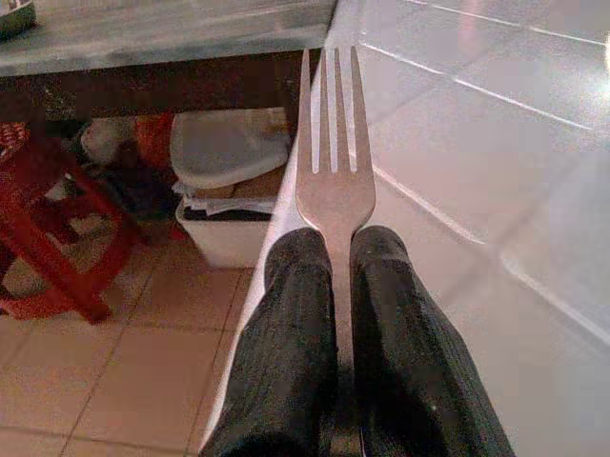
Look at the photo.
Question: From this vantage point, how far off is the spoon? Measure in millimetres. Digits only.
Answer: Can't see any spoon.

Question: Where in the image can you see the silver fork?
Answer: x=335, y=195

